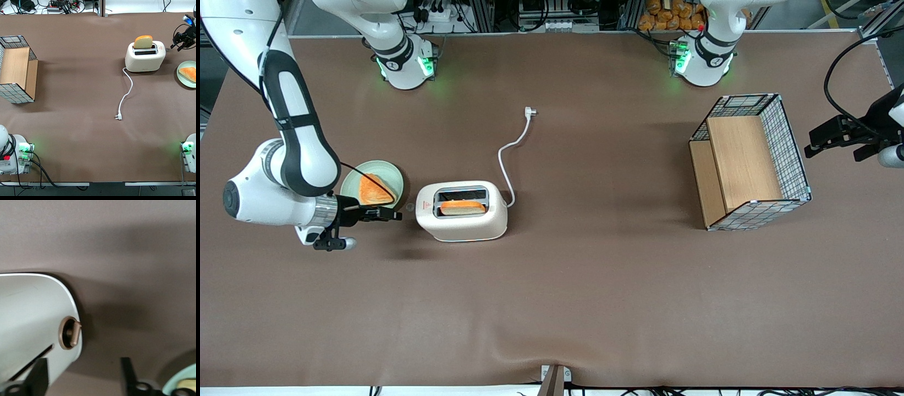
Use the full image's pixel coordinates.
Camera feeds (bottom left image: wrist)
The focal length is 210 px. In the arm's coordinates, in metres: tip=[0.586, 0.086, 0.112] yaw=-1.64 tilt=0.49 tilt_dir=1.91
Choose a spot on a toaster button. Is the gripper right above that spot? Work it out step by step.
Toaster button: pixel (70, 332)
Where the gripper would land: (136, 303)
Offset right in the image ≈ -0.066 m
Offset up in the image ≈ -0.030 m
Image right, in the arm's axes = (cos(yaw), sin(yaw)) = (cos(-1.64), sin(-1.64)) = (-0.069, -0.998)
Image up, in the arm's axes = (-sin(yaw), cos(yaw)) = (0.998, -0.069)
Move = offset right × image right + offset up × image up = -0.066 × (-0.069, -0.998) + (-0.030) × (0.998, -0.069) = (-0.025, 0.068) m
Goal = tip + move = (0.586, 0.086) + (-0.025, 0.068) = (0.561, 0.154) m
Length of the move = √((-0.025)² + 0.068²) = 0.072 m
Lined up (within 0.02 m)? 0.072 ≥ 0.02, so no
